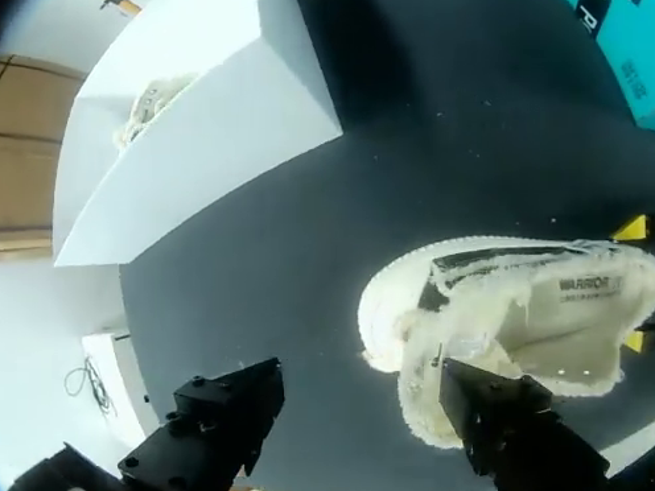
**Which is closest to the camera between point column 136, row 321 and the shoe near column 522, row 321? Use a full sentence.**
Of point column 136, row 321 and the shoe near column 522, row 321, the shallower in depth is the shoe near column 522, row 321.

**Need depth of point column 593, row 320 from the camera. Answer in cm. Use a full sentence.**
Measured from the camera, point column 593, row 320 is 14.2 centimeters away.

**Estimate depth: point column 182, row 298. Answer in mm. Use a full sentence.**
The distance between the lens and point column 182, row 298 is 308 millimeters.

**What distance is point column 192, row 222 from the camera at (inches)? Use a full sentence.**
From the lens, point column 192, row 222 is about 11.9 inches away.

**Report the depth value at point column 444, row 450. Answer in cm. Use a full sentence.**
The range from the camera to point column 444, row 450 is 19.9 centimeters.

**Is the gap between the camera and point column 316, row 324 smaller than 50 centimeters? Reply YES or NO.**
YES.

